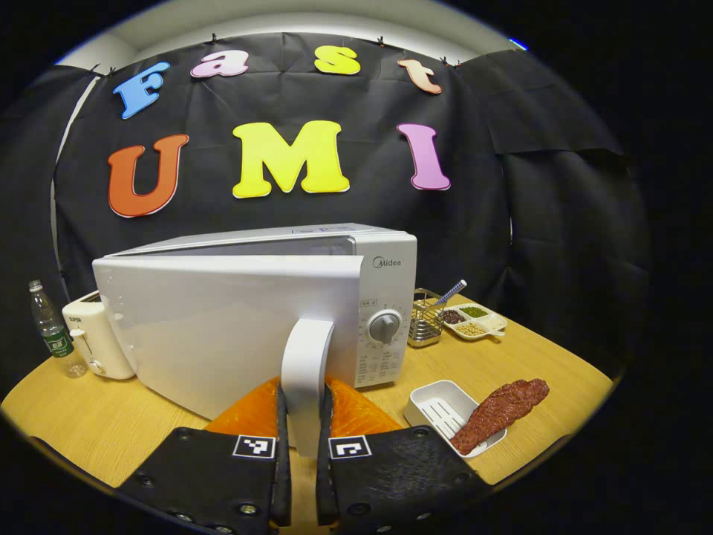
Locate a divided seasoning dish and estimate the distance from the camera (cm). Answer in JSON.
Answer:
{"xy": [474, 321], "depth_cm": 45.5}

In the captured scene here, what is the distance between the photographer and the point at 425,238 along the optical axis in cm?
73.6

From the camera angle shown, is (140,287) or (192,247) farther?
(192,247)

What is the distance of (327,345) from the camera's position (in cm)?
11.6

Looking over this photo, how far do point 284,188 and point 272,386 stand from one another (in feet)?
2.036

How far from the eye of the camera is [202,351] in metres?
0.140

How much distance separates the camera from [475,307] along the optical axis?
1.702 feet

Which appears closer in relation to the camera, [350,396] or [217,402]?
[350,396]

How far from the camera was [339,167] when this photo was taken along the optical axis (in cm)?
65.0

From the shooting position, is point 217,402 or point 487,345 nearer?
point 217,402

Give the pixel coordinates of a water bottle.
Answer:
[52, 331]

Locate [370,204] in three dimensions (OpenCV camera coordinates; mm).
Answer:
(48, -209, 680)

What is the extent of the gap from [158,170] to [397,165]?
732 mm

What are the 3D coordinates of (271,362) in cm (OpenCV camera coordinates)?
(-5.2, 7.0, 13.4)

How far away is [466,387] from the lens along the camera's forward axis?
0.283 m

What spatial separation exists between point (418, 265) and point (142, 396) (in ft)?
2.555

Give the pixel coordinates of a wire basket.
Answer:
[426, 319]

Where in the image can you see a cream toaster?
(94,338)

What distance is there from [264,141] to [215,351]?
2.216ft

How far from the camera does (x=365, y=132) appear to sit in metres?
0.653

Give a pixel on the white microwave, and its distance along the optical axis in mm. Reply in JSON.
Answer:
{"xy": [384, 260], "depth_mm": 235}

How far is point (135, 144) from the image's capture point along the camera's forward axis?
0.394m

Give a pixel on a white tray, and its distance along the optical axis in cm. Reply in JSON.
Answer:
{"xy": [437, 405], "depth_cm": 24.9}
